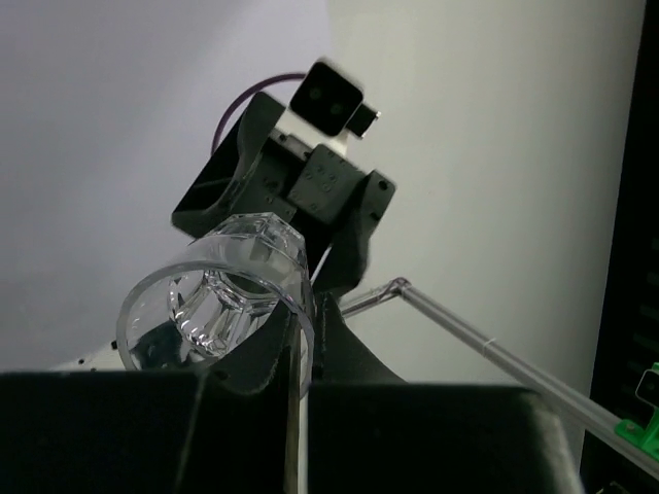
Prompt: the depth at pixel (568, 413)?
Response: about 23.8 in

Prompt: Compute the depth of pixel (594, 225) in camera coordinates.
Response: about 59.8 in

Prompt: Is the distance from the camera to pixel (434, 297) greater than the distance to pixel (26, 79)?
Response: yes

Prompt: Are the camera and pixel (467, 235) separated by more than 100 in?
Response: no

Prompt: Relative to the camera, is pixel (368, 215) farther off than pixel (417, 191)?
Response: no

